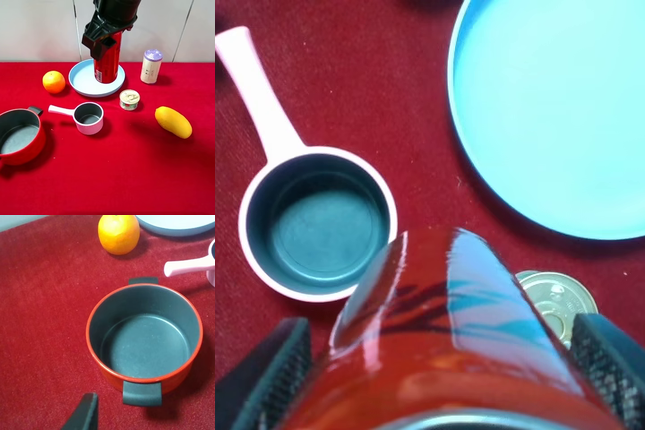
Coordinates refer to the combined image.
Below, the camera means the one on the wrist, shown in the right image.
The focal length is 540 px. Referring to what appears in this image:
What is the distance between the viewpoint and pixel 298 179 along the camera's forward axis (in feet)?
1.143

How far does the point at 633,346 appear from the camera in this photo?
10.2cm

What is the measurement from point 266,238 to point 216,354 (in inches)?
3.27

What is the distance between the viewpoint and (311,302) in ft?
1.162

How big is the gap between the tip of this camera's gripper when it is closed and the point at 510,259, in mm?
261

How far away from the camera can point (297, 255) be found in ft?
1.149

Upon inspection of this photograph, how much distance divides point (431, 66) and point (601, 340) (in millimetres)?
293

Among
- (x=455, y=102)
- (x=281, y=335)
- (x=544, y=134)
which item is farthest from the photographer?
(x=544, y=134)

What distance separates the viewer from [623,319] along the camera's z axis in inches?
15.23

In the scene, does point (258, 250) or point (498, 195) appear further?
point (498, 195)

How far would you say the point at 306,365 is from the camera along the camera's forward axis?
0.107 metres

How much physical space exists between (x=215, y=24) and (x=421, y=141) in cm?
15.1

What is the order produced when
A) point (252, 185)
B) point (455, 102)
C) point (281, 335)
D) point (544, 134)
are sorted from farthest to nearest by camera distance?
point (544, 134), point (455, 102), point (252, 185), point (281, 335)

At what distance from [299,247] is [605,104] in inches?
9.05

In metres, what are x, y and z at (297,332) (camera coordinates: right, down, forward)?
(-0.026, 0.023, 0.105)

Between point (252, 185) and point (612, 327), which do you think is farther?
point (252, 185)

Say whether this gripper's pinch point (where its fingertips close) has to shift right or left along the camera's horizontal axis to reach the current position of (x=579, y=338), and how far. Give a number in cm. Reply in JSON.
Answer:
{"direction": "right", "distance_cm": 2.9}

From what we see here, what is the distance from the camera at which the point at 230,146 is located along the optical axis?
0.348 m

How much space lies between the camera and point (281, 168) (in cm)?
30.9

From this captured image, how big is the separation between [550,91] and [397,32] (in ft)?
0.365

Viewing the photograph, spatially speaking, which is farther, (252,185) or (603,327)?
(252,185)

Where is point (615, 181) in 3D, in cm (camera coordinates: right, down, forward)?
(12.8, -2.3, 37.8)

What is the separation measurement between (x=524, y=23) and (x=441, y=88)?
7.1 centimetres

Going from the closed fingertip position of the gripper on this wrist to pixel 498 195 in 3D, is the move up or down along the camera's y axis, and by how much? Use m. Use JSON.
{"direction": "up", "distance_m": 0.044}

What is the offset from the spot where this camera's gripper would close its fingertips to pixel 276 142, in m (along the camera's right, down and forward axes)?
(-0.090, -0.072, 0.187)

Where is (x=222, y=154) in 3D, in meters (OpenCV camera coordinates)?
(-0.134, -0.039, 0.347)

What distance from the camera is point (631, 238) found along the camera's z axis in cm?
38.9
